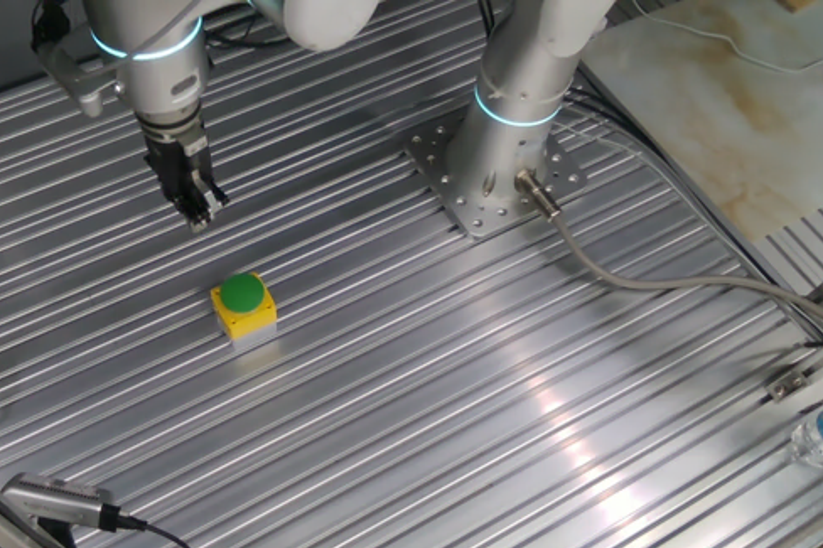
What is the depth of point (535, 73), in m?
1.00
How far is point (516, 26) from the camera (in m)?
0.96
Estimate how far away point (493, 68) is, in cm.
103.6
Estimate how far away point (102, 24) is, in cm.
66.3
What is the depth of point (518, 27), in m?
0.96
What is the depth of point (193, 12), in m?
0.69
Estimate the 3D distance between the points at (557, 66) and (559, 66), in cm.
0.3
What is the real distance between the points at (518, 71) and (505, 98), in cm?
5.2
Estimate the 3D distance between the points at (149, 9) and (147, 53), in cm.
4.6
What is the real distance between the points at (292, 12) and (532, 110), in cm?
53.8
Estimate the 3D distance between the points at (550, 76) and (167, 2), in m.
0.56
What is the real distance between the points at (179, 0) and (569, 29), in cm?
50.0
